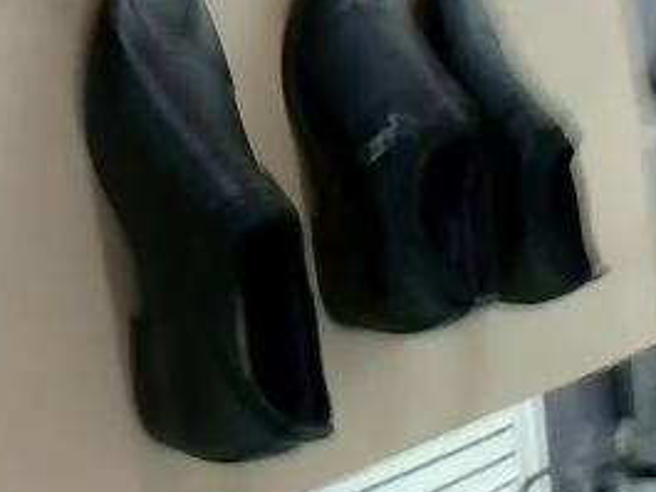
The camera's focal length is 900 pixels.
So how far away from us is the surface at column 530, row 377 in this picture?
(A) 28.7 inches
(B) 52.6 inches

A

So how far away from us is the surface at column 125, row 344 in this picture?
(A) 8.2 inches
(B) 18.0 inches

B

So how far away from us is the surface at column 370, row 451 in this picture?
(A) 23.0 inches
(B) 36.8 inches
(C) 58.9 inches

A

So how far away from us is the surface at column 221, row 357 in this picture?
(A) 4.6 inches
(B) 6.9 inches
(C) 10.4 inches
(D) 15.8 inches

D

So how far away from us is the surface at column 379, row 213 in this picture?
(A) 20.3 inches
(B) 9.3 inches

A

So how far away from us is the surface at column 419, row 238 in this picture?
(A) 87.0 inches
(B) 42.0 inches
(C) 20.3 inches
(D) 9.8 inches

C

